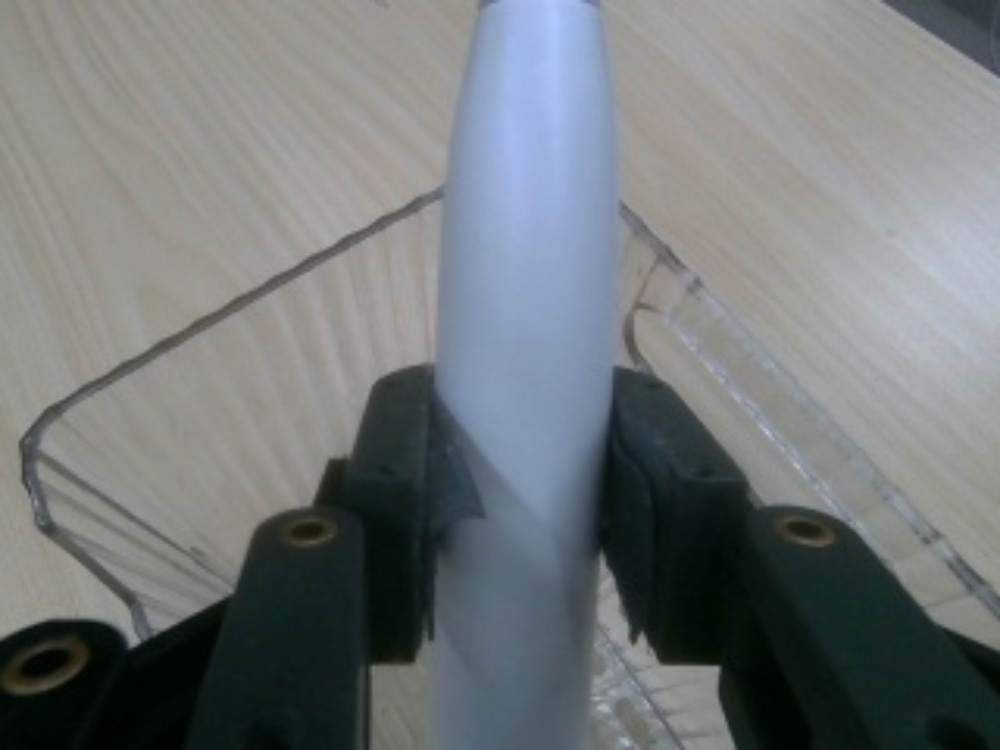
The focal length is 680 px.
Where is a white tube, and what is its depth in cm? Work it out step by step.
Position in the image: (529, 260)
Endpoints: (435, 371), (610, 379)
Size in pixels = √((610 − 435)² + (379 − 371)²) = 175 px
True size ≈ 2.3 cm
Distance from the camera = focal length × true size ÷ size in pixels = 680 × 2.3 ÷ 175 = 8.9 cm
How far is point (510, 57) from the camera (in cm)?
8.1
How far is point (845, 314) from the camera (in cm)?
23.3
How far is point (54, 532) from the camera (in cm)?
18.8
